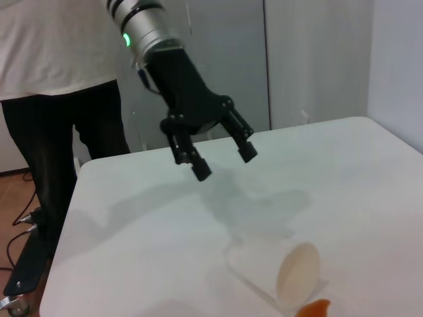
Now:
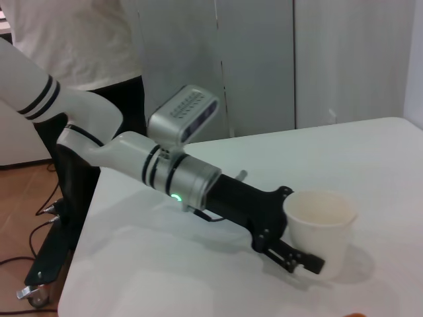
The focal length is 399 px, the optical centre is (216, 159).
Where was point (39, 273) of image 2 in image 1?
[18, 282]
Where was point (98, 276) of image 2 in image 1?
[79, 275]
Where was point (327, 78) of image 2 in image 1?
[298, 81]
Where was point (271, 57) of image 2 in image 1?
[245, 61]
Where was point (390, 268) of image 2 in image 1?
[354, 254]
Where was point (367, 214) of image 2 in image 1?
[334, 206]
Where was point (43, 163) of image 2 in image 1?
[19, 172]
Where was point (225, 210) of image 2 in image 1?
moved
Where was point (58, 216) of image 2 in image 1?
[35, 225]
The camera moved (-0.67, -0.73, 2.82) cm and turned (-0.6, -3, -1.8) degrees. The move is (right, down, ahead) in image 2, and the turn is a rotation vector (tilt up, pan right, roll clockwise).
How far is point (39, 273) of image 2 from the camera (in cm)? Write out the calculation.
Same point in image 1: (18, 282)
Lens distortion: small
Corrected for the turn = (18, 282) rotated by (0.6, 3, 1.8) degrees = (40, 269)
Shift in y = 269 - 273 = -4 px, too small to triangulate
Depth: about 154.5 cm
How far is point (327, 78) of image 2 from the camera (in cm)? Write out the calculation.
Same point in image 1: (298, 81)
Lens distortion: small
Corrected for the turn = (298, 81) rotated by (0.6, 3, 1.8) degrees = (323, 79)
Shift in x = 323 - 327 = -4 px, too small to triangulate
Depth: about 160.1 cm
